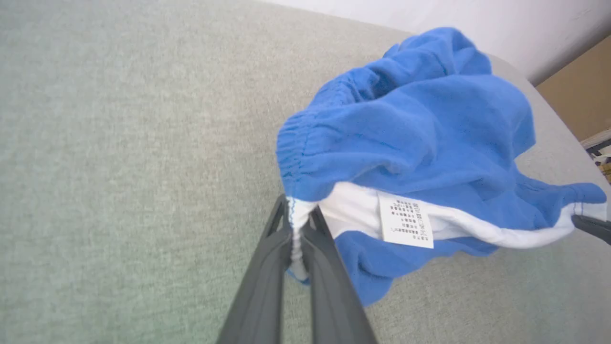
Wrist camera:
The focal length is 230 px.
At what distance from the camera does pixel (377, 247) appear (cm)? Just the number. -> 12.9
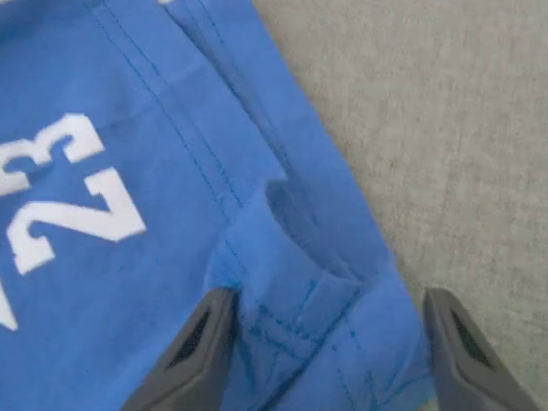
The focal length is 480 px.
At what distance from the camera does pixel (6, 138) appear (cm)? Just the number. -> 16.4
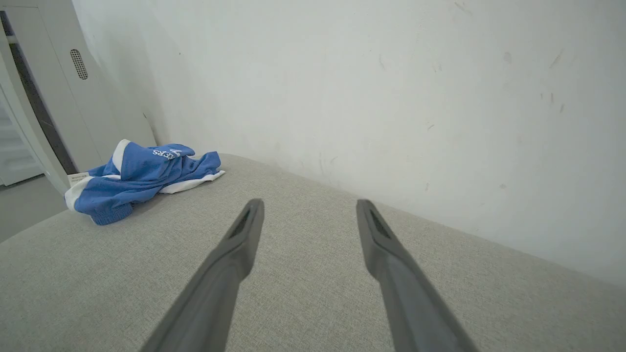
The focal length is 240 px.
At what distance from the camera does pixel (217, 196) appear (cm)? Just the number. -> 41.4
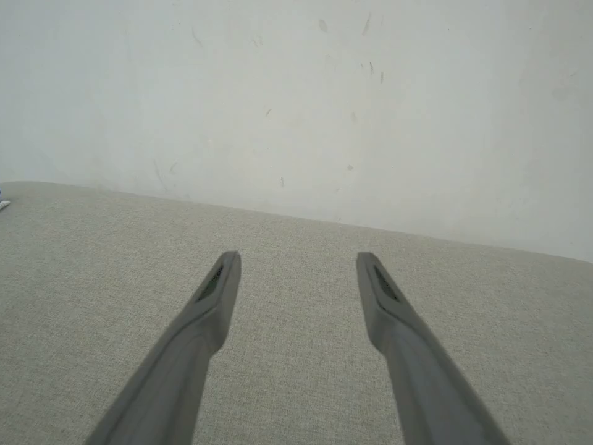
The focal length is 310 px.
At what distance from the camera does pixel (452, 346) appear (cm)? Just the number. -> 27.0
